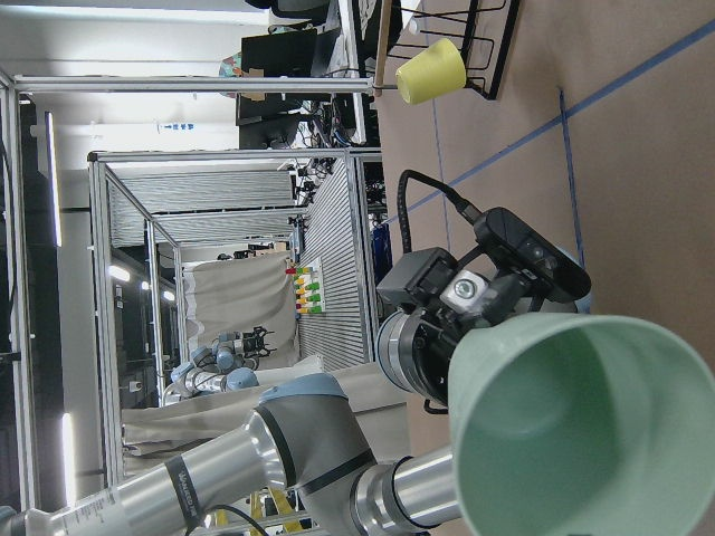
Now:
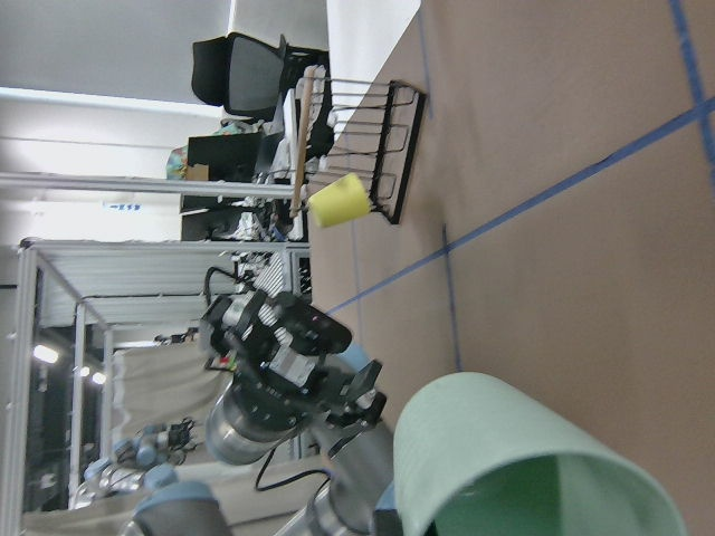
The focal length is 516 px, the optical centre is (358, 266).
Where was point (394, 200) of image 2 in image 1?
[492, 70]
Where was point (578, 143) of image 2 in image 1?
out of view
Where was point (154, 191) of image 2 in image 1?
[214, 91]
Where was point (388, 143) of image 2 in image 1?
[482, 1]
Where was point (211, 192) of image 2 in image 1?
[274, 89]
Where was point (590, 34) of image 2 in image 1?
out of view
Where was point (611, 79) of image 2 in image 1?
out of view
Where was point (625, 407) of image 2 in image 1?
out of view
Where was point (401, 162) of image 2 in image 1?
[501, 22]
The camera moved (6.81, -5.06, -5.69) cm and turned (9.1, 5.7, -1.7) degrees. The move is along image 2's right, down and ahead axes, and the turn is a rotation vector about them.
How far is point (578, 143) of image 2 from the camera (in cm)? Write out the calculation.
In image 1: out of view, so can't triangulate
Depth by eye ≈ 50.1 cm
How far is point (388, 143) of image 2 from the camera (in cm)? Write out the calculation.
In image 1: (482, 1)
Lens distortion: small
Without the rotation = (482, 1) rotated by (-9.1, -5.7, 1.7) degrees = (429, 104)
Parallax in x = 429 - 388 = 41 px
Pixels from centre = 429 - 358 = 71 px
Depth = (focal length · move right - pixels from centre · move ahead) / parallax = (516 · 6.81 - 71 · (-5.69)) / 41 = (3513.96 - (-403.99)) / 41 = 3917.95 / 41 = 95.6 cm
